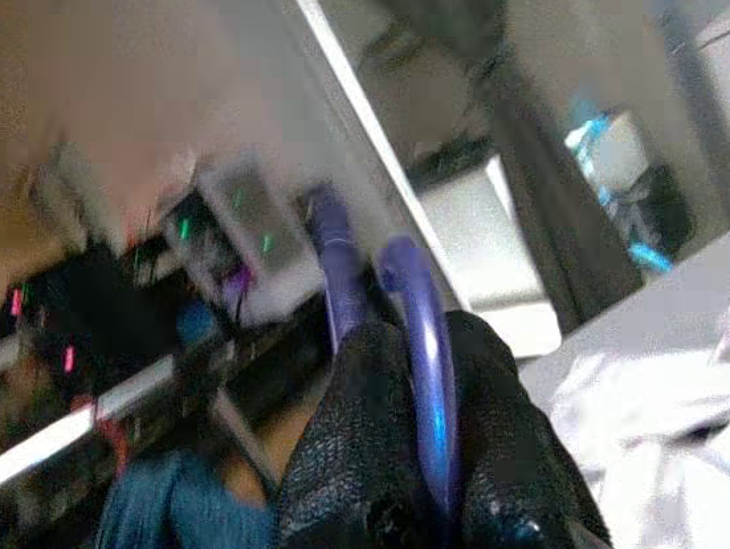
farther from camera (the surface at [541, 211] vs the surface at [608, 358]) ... the surface at [541, 211]
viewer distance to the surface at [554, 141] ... 129.5 cm
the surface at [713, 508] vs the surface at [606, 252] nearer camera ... the surface at [713, 508]
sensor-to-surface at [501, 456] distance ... 5.9 cm
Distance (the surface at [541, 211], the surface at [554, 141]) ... 17.9 cm
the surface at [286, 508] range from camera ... 6.0 cm
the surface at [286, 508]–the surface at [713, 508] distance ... 28.2 cm
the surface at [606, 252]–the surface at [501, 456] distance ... 139.3 cm
